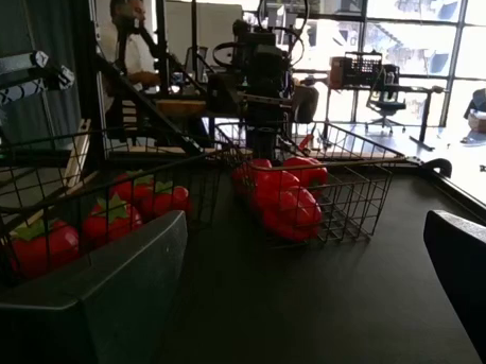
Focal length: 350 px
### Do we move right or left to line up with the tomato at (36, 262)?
Left, judging by the image.

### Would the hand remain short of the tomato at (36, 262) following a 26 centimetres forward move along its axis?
No

